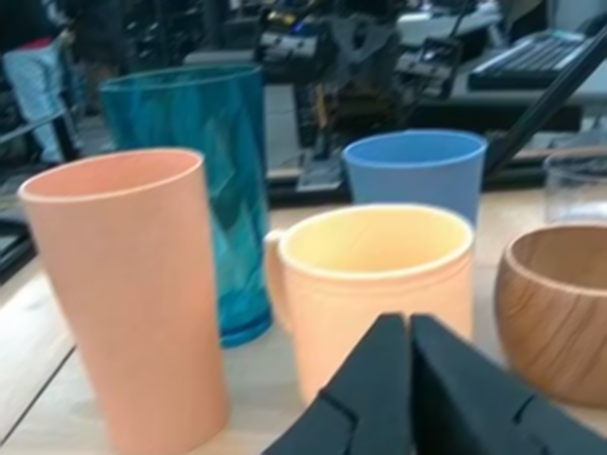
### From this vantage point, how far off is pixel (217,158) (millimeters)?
It's about 344 mm away.

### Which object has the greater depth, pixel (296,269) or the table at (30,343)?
Farther: the table at (30,343)

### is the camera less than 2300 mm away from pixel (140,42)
no

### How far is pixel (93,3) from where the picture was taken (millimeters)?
It's about 3968 mm away.

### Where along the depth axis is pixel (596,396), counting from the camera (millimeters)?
It's roughly 279 mm from the lens.

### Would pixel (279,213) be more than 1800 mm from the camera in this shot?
no

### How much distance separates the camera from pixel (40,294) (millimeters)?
Somewhere near 601 mm.

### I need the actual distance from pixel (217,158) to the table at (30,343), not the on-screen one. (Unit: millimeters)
Estimated: 271 mm.

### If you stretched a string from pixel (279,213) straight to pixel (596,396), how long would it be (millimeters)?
512 mm or so.

